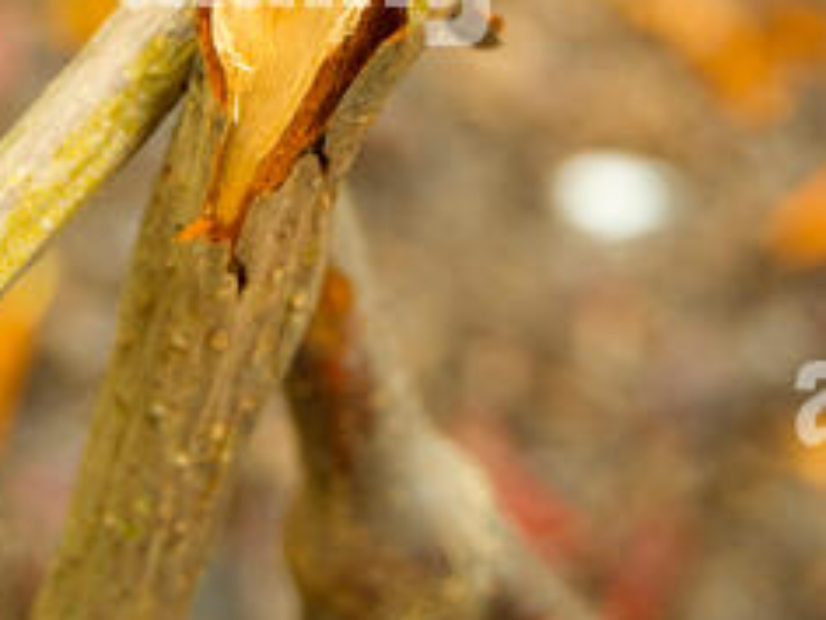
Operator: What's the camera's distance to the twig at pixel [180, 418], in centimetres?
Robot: 31.9
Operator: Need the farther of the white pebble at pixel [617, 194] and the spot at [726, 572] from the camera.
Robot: white pebble at pixel [617, 194]
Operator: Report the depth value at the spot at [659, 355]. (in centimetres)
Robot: 56.4
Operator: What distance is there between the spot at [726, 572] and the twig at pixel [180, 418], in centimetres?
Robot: 23.7
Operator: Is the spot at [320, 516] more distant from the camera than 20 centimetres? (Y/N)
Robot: Y.
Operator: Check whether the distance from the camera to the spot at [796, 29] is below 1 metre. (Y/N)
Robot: Y.
